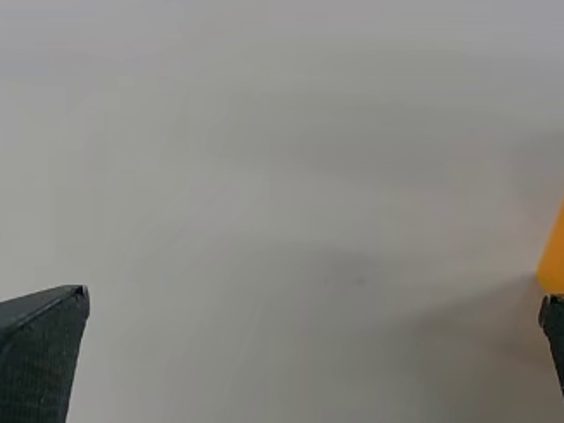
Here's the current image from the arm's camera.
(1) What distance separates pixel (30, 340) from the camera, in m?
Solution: 0.078 m
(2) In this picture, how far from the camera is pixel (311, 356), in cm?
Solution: 14.1 cm
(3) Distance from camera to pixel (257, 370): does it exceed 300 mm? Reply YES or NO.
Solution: NO
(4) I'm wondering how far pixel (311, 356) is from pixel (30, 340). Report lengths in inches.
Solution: 2.9 in
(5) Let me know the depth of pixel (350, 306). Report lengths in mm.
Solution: 150 mm
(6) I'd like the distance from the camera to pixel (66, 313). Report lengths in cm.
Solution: 9.2 cm
